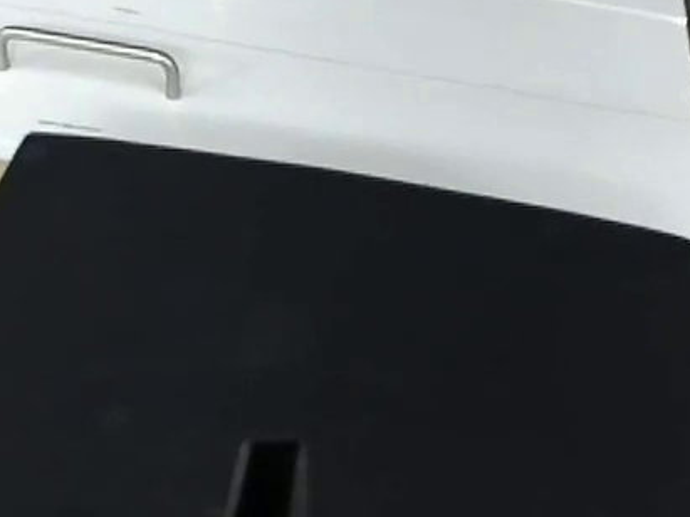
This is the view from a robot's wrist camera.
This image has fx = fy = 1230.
Input: camera distance: the spot at pixel column 427, row 12 less than the spot at pixel column 244, row 480?
Output: No.
Input: How far away does the spot at pixel column 331, row 313 sit from the point where this was shot? Measure in metres. Roughly is fine.
Output: 0.50 meters.
Input: Distance of the spot at pixel column 180, row 22 relative to the spot at pixel column 93, row 26? Measure in metres. Roughly is fine.
Output: 0.06 meters.
Input: Estimate the true distance between the spot at pixel column 331, row 313 and the spot at pixel column 71, row 83. Measure in metres. Roughly is fine.
Output: 0.32 meters.
Input: Please determine how far apart the spot at pixel column 244, row 480 and the spot at pixel column 348, row 125 are. Measure in metres. Roughly is fine.
Output: 0.62 meters.
Input: Is the spot at pixel column 71, row 83 less than 1.2 meters out from the lens?
Output: Yes.
